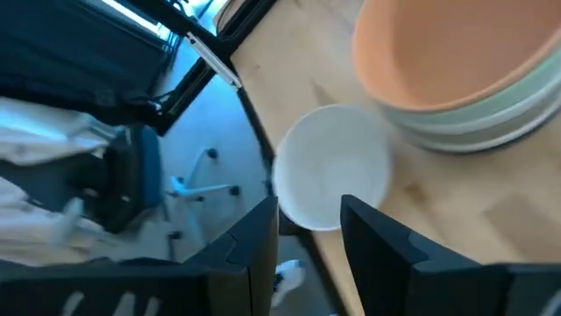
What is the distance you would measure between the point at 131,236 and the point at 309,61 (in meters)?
1.42

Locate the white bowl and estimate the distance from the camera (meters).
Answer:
[333,179], 0.396 meters

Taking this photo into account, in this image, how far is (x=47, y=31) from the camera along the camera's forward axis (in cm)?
235.5

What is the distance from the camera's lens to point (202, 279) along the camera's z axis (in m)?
0.04

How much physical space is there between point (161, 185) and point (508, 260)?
1.50m

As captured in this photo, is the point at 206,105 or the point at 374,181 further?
the point at 206,105

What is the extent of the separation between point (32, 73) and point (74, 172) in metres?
1.58

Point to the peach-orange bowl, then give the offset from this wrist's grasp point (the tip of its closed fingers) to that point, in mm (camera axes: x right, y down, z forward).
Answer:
(456, 61), offset (146, -108, 150)

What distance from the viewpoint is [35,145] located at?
1368 mm

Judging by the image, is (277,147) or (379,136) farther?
(277,147)

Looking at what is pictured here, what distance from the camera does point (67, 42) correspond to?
2.44 meters

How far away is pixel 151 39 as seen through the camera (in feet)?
9.22

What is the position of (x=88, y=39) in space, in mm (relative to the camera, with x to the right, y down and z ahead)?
(-1771, -1065, 2519)

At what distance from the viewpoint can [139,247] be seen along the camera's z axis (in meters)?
1.52

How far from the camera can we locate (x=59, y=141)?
1.47 m

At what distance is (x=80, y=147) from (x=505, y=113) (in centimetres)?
186.7

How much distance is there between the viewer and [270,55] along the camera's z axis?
22.32 inches

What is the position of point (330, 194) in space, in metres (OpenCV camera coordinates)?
(0.060, 0.048, 0.383)

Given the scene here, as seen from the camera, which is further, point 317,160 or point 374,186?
point 317,160
